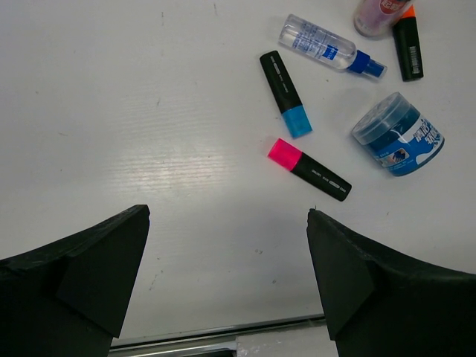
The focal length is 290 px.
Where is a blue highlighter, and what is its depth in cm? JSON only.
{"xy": [285, 93], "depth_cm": 33.7}
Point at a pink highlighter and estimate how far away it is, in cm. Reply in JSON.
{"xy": [310, 169], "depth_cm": 33.6}
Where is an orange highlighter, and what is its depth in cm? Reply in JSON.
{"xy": [409, 44], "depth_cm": 34.7}
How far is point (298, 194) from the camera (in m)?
0.350
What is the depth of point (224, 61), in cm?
34.8
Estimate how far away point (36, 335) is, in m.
0.071
